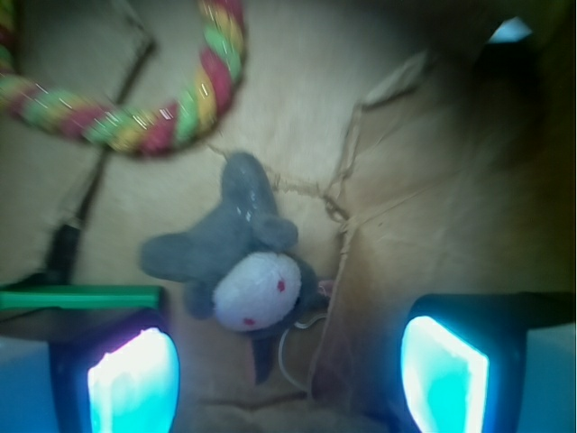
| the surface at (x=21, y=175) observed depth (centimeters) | 13.2 |
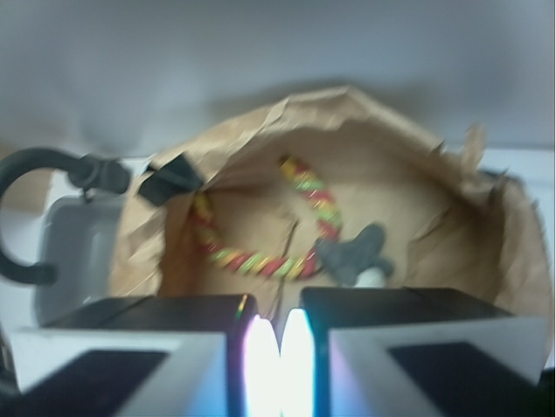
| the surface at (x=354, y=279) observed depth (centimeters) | 21.4 |
